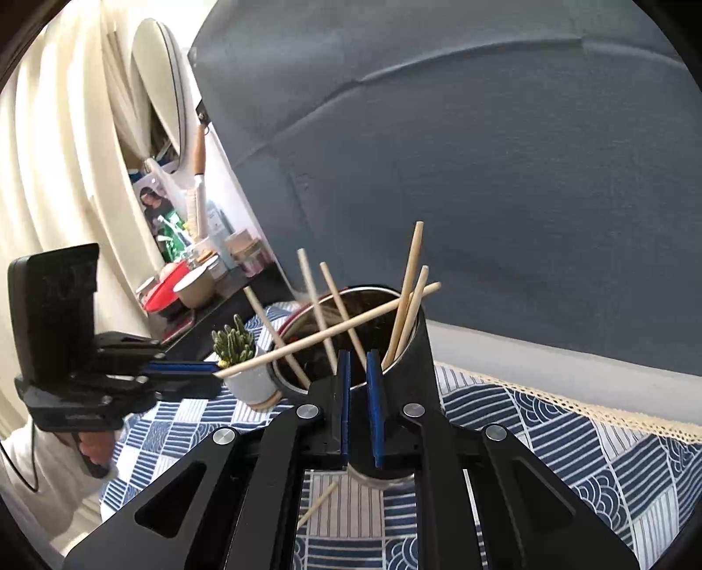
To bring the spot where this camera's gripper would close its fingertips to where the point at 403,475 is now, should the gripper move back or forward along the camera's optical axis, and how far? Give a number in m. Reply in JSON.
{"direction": "forward", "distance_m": 0.070}

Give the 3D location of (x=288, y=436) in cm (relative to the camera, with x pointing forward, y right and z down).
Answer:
(6.8, -1.7, 4.1)

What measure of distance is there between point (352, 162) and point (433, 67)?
5.66 inches

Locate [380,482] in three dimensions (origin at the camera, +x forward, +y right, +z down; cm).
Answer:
(20.6, 2.8, 17.8)

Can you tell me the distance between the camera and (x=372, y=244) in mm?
343

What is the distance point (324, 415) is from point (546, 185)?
217 millimetres

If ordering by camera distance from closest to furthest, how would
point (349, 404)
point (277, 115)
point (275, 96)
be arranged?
1. point (349, 404)
2. point (275, 96)
3. point (277, 115)

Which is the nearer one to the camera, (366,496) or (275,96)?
(366,496)

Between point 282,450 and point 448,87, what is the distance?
0.810ft

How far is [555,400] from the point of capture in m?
0.201

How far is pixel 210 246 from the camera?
2.324ft

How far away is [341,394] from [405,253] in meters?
0.249

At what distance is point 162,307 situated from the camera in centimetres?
54.5

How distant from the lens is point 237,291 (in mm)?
541

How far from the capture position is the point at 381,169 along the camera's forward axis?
0.849ft

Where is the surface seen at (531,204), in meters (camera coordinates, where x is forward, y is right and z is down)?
(0.177, 0.148, -0.072)

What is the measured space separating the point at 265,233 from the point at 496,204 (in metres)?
0.455

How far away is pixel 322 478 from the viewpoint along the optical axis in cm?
23.0

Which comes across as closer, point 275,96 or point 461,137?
point 461,137

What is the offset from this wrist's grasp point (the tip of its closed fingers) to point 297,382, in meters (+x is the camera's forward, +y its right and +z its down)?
(0.043, -0.036, 0.024)

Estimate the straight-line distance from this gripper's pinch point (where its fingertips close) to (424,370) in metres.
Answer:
0.053

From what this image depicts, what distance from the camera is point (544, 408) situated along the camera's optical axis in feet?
0.656

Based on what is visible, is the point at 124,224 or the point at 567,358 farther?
the point at 124,224

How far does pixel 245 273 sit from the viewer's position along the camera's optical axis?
1.885 feet

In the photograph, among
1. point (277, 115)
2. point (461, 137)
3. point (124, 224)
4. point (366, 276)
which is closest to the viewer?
point (461, 137)

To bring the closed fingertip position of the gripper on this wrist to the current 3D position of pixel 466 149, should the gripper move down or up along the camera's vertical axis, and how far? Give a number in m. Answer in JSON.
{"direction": "up", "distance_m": 0.155}

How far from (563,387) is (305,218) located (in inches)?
16.54
